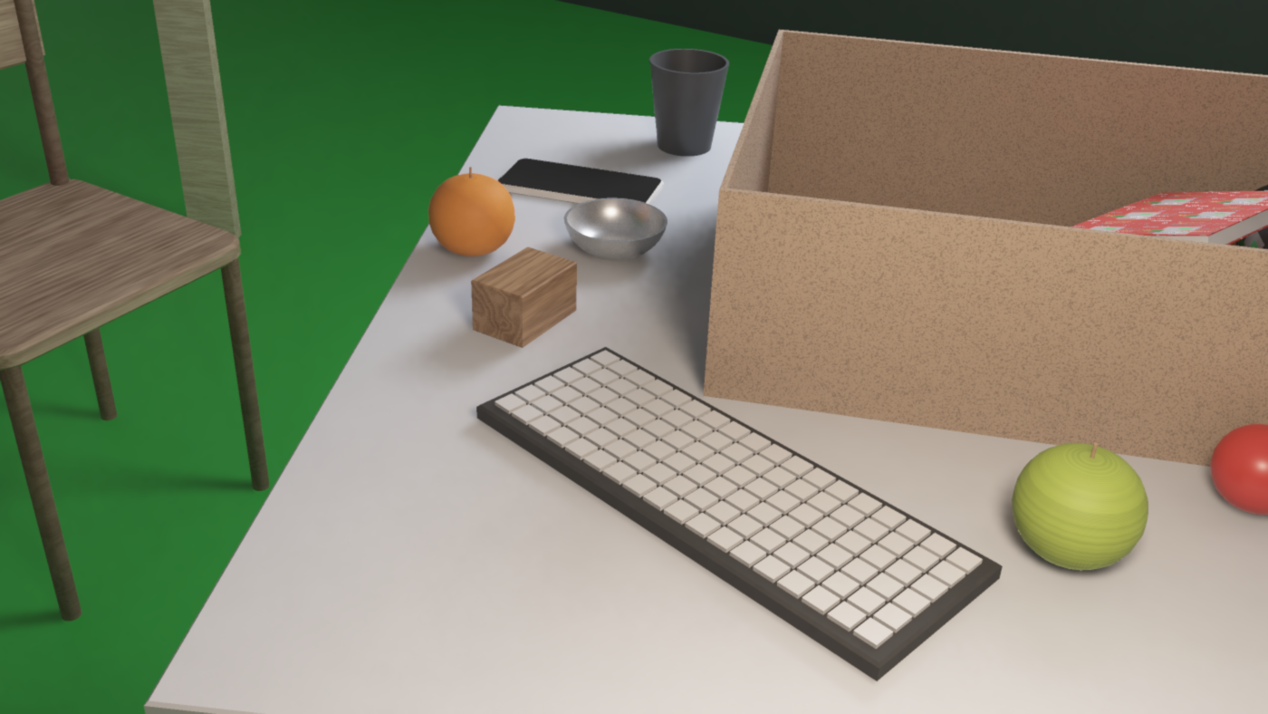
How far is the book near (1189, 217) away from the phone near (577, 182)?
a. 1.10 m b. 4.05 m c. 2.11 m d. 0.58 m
d
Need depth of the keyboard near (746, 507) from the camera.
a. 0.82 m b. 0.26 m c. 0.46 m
a
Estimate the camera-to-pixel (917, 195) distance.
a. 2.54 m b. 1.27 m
b
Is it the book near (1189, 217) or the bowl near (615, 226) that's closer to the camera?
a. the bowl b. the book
b
